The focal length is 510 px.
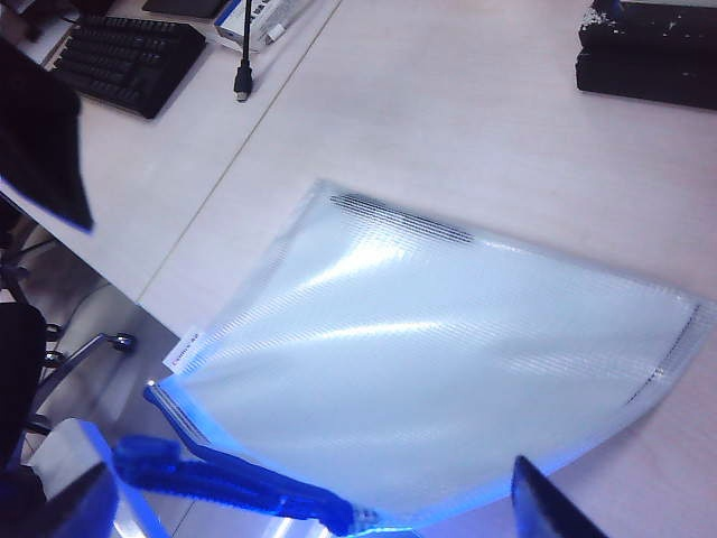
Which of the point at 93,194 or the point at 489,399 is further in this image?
the point at 93,194

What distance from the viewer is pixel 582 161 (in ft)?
1.157

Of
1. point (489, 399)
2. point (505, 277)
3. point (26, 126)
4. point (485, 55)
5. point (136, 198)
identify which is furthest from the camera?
point (136, 198)

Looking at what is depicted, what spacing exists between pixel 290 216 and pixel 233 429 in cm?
19.2

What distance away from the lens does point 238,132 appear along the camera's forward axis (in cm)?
57.4

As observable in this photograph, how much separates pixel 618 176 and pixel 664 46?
0.082 meters

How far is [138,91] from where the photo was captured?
2.227 ft

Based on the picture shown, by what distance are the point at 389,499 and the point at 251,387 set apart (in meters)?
0.149

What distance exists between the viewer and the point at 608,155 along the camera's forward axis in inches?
13.61

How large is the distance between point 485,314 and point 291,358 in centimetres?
15.8

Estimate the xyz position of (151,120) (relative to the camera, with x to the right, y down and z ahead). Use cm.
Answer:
(-28.5, -19.7, 68.6)

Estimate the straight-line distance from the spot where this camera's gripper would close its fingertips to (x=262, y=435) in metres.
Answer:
0.311

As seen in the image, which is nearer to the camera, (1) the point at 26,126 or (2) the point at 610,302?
(1) the point at 26,126

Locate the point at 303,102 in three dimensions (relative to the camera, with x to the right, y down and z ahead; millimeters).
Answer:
(-65, -174, 539)

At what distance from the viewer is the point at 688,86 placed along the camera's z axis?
1.058 ft

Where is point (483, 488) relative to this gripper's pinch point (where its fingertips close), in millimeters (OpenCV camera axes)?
(77, 90, 199)

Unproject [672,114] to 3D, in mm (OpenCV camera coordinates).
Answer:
(202, -100, 336)

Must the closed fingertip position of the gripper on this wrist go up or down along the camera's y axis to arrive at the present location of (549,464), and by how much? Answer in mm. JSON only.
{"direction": "down", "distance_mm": 72}

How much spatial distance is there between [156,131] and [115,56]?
178 millimetres

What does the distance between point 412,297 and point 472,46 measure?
0.239 metres

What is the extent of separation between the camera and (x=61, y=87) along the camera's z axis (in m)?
0.182

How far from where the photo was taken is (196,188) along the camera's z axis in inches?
22.33

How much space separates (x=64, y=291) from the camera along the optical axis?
80.31 inches

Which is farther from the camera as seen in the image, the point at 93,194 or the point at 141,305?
the point at 93,194

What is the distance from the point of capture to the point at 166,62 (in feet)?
2.200

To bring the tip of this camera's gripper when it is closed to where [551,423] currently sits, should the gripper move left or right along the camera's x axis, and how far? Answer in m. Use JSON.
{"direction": "right", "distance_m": 0.115}

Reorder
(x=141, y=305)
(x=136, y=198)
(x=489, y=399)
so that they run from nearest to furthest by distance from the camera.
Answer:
(x=489, y=399), (x=141, y=305), (x=136, y=198)
